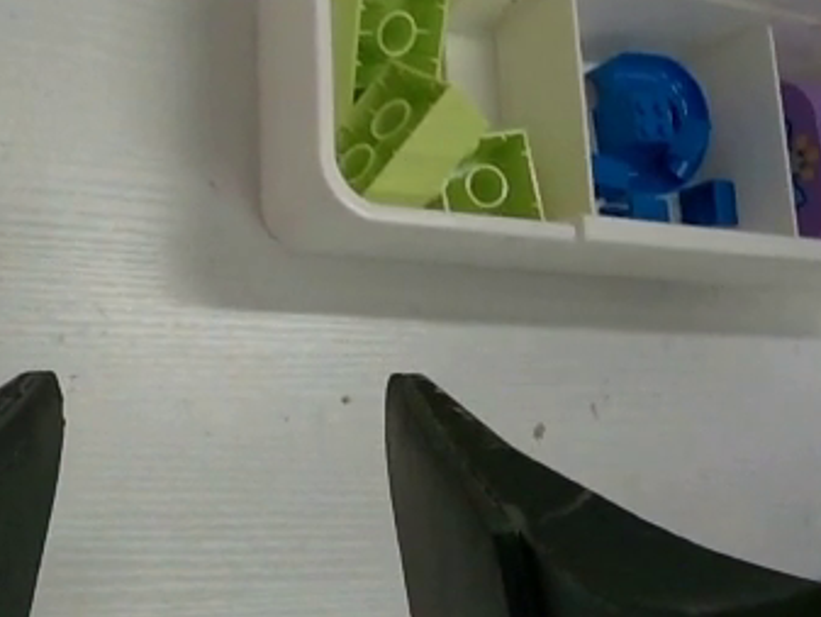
Q: Euclidean distance, fingertips → the lime green brick seen at (405, 135)?
(a) 134 millimeters
(b) 83 millimeters
(c) 32 millimeters
(d) 51 millimeters
A: (a)
